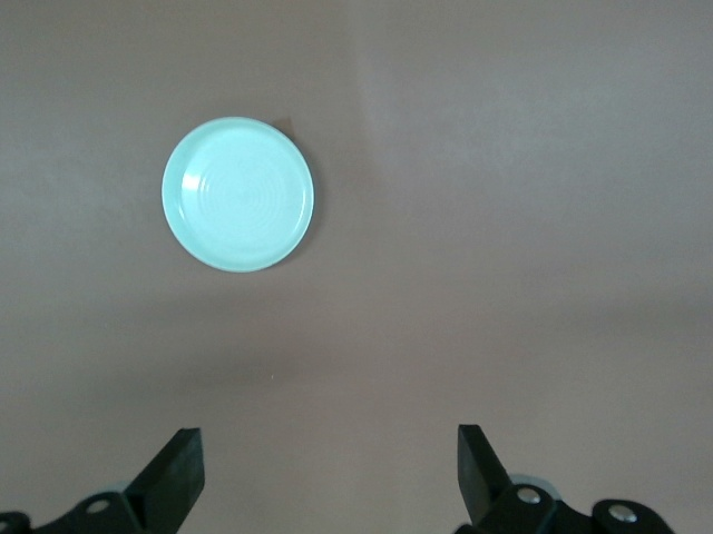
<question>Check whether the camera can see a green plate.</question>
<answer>Yes.</answer>
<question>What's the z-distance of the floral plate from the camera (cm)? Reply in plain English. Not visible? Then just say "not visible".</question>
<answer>not visible</answer>
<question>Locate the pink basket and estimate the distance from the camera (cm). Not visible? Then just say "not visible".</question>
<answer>not visible</answer>
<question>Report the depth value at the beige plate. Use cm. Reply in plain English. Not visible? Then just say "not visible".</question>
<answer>not visible</answer>
